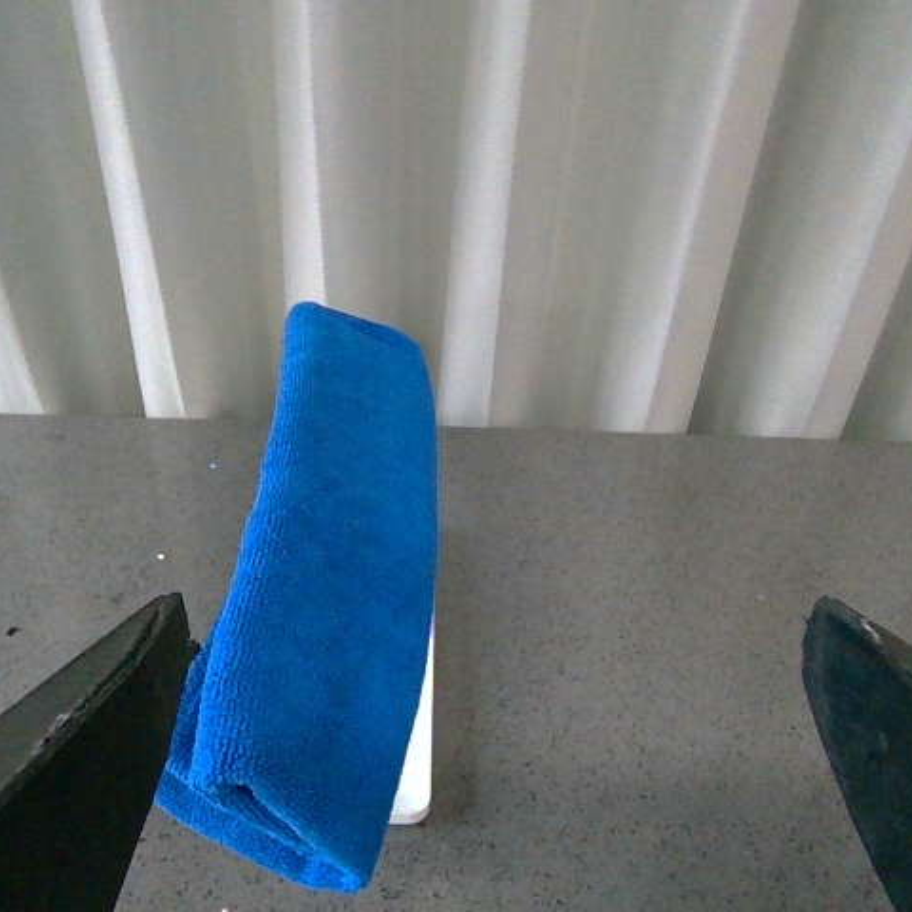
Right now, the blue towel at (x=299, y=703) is 18 cm from the gripper tips.
